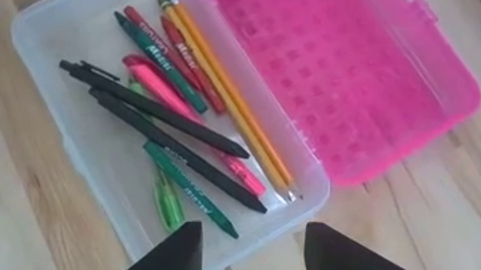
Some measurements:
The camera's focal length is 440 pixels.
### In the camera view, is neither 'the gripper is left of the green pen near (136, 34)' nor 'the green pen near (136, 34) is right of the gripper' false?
No.

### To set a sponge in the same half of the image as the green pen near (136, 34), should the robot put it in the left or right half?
Left.

